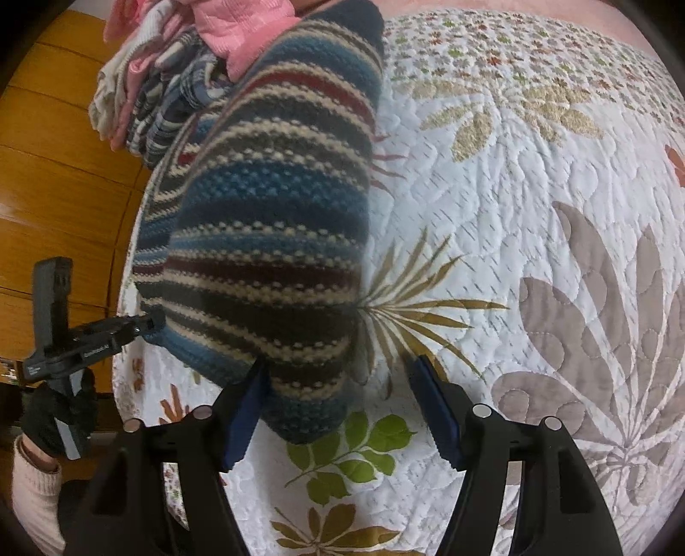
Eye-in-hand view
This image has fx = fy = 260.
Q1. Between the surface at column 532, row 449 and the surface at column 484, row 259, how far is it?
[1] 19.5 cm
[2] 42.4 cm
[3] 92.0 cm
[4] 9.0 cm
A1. [4] 9.0 cm

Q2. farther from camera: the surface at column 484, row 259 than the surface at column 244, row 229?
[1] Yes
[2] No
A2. [1] Yes

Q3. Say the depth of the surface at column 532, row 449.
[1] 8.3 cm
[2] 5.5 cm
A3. [2] 5.5 cm

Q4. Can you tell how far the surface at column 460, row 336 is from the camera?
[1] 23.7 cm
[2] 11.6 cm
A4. [2] 11.6 cm

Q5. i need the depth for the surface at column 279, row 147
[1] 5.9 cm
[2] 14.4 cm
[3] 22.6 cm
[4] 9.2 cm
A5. [4] 9.2 cm

